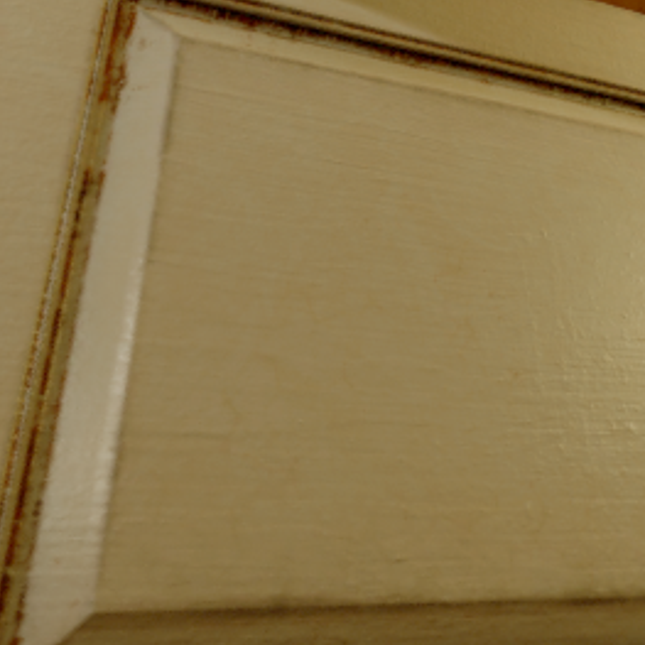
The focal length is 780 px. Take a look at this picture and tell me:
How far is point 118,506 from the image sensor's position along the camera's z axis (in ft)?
2.18

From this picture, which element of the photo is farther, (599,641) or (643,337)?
(643,337)

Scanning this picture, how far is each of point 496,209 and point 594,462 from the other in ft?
0.95

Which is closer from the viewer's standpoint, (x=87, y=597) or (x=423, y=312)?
(x=87, y=597)

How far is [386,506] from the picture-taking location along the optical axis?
705 millimetres

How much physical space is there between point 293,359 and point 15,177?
0.95 ft

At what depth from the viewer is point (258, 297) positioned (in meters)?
0.75

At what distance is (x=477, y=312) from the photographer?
793 millimetres

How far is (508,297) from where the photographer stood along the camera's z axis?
81 centimetres

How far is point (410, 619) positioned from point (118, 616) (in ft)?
0.75

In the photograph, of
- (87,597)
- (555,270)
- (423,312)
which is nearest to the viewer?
(87,597)

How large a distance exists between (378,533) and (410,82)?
0.50 m

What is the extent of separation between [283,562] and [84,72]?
50cm

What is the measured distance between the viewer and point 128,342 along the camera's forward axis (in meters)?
0.72

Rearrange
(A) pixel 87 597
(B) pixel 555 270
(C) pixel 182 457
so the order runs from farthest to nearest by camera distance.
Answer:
(B) pixel 555 270, (C) pixel 182 457, (A) pixel 87 597

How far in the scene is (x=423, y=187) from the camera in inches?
32.9

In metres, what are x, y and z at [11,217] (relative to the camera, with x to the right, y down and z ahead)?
(-0.26, -0.10, 0.73)

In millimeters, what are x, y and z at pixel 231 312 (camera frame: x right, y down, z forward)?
(-76, -12, 741)

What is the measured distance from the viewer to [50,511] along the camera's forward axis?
673 millimetres

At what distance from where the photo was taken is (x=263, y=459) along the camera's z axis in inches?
27.5

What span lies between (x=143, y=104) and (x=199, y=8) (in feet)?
0.49

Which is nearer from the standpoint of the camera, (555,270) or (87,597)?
(87,597)

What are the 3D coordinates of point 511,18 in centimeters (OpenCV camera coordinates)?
(25, -40, 96)
